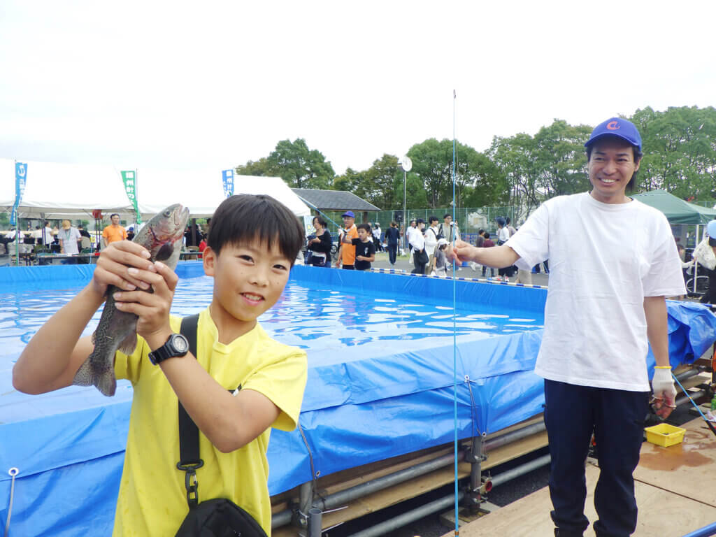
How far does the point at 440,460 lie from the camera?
3.25 metres

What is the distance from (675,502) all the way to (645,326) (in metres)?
1.62

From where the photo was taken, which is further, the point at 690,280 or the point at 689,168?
the point at 689,168

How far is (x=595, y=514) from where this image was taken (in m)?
2.95

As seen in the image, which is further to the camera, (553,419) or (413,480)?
(413,480)

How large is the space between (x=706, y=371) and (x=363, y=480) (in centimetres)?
435

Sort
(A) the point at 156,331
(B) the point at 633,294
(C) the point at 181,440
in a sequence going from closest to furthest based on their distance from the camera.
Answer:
(A) the point at 156,331, (C) the point at 181,440, (B) the point at 633,294

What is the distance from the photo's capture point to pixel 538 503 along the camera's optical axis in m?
3.07

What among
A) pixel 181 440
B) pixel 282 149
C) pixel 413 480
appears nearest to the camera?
pixel 181 440

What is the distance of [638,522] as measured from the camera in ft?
9.51

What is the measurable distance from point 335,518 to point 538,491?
1394 millimetres

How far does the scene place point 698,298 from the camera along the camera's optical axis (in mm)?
11820

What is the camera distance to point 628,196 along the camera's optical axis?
250cm

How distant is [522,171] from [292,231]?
41111 mm

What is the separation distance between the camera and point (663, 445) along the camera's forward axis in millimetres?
3928

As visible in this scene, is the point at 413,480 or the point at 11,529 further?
the point at 413,480

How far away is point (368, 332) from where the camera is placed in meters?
6.63

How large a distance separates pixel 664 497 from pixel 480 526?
1.31 m

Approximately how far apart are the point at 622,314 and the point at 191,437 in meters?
1.91

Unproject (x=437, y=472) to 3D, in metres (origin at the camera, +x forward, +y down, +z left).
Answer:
(3.32, 1.37, -0.53)

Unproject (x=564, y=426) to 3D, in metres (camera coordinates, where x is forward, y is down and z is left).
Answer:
(2.25, 0.72, -0.94)

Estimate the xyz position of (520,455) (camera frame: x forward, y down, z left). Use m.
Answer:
(3.79, 1.43, -1.24)

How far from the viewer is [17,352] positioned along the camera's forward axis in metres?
5.34
